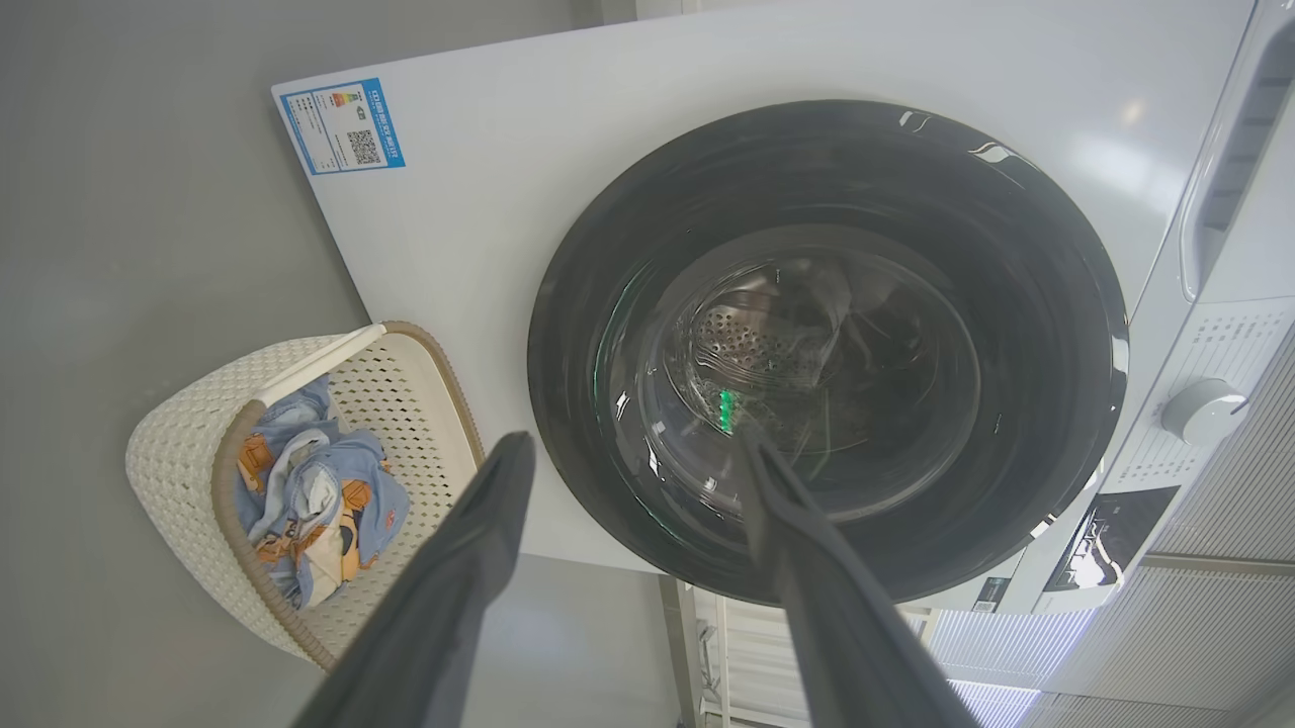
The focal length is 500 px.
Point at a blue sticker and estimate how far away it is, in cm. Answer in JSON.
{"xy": [339, 114], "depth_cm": 39.2}
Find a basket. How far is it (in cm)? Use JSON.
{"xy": [393, 387], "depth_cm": 47.4}
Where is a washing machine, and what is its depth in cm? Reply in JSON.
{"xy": [838, 223], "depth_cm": 35.3}
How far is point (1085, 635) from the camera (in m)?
1.540
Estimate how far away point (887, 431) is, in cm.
48.4
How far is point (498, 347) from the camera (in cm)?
48.3
